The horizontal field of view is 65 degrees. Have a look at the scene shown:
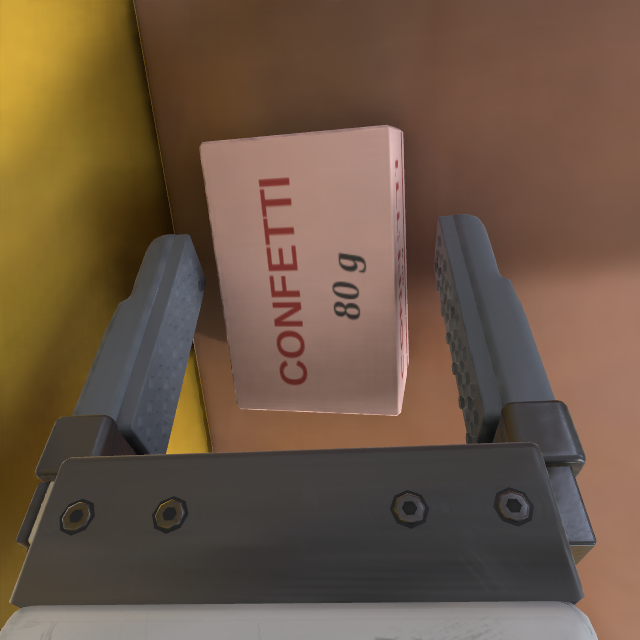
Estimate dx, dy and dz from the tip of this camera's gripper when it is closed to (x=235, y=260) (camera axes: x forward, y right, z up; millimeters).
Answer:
(-5, -20, -3)

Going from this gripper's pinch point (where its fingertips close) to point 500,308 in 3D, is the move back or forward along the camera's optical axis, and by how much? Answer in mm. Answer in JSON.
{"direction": "back", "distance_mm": 31}

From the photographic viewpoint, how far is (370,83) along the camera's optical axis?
0.14m

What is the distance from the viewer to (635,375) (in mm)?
145

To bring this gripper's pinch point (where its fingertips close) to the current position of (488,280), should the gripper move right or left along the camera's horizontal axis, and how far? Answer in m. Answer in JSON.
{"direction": "right", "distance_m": 0.036}

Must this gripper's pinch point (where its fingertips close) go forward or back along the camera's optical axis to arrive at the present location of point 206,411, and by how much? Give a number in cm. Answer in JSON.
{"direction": "forward", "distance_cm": 5.5}

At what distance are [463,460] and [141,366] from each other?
63mm

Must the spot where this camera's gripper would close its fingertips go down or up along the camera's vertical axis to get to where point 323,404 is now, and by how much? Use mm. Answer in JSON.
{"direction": "down", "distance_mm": 40}

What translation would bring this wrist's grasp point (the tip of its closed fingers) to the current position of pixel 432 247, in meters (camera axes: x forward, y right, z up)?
(0.017, 0.034, 0.003)

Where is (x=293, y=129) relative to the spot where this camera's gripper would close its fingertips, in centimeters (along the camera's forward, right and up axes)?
(1.5, -0.6, 3.7)

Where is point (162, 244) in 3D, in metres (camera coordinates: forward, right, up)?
(0.122, -0.038, 0.018)

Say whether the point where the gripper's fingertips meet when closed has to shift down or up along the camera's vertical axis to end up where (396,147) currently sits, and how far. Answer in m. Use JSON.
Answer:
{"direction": "up", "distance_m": 0.022}

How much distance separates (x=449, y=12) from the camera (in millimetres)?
127

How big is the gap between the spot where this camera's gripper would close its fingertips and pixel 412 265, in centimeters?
3.5

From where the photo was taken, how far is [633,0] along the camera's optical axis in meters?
0.12

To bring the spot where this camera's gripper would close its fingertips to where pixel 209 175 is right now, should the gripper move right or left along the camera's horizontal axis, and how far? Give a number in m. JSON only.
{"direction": "left", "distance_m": 0.025}

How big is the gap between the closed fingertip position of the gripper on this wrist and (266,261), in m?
0.01

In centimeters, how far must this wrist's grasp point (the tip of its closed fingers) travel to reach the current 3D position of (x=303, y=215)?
1.4

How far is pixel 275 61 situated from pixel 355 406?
9.7cm

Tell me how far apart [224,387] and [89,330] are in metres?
0.06
